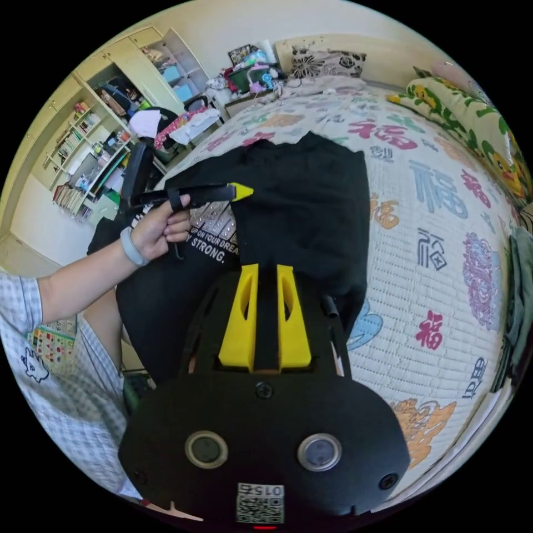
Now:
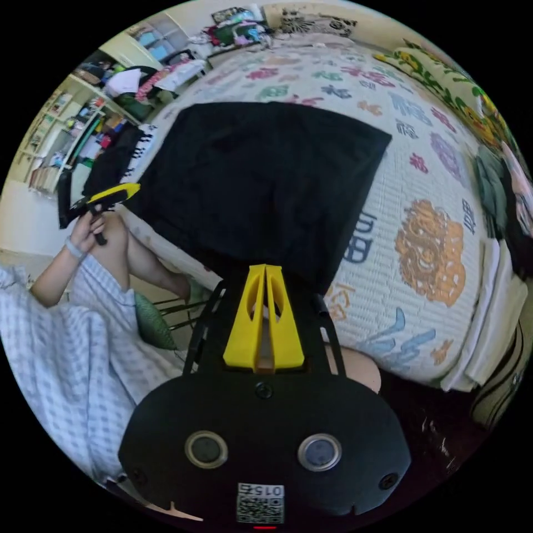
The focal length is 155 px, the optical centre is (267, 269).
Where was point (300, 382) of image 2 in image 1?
on the gripper
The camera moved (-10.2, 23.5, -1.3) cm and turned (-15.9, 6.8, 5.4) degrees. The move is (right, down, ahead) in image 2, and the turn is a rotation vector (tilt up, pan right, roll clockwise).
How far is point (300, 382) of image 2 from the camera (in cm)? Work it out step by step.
Match in image 1: it moves with the camera, so can't triangulate
Depth ≈ 4.6 cm
